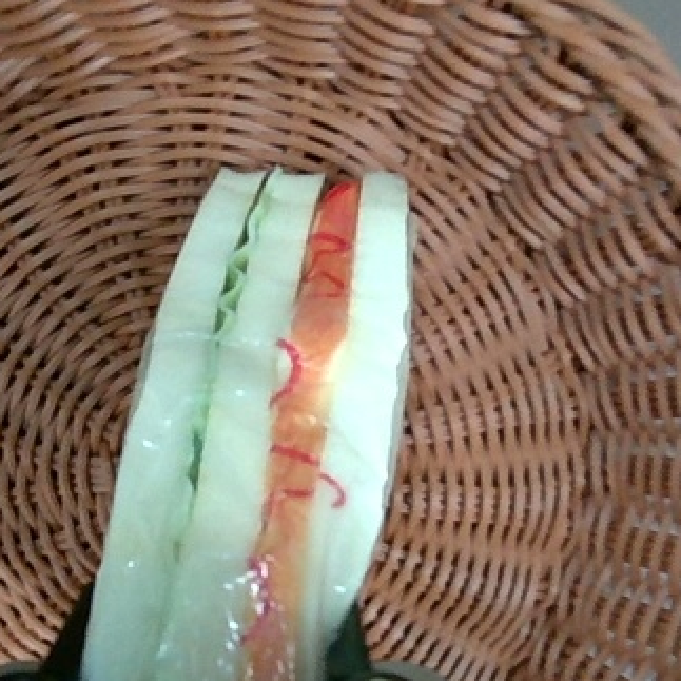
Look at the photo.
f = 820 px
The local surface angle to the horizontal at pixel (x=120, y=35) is 56°.
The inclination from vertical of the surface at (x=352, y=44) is 27°.
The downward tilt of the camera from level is 82°.
